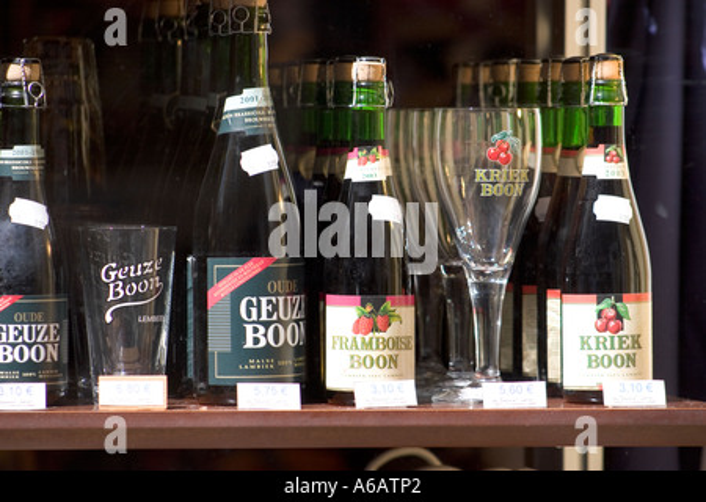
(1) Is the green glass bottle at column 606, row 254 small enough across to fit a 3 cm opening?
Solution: No
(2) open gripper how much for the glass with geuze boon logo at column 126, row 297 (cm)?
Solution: 6.6 cm
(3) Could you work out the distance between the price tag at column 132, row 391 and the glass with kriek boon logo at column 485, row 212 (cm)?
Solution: 30.0 cm
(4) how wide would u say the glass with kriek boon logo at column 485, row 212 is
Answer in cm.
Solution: 6.5 cm
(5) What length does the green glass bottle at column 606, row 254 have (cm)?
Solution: 27.0 cm
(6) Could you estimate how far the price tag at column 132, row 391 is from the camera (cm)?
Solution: 115.9 cm
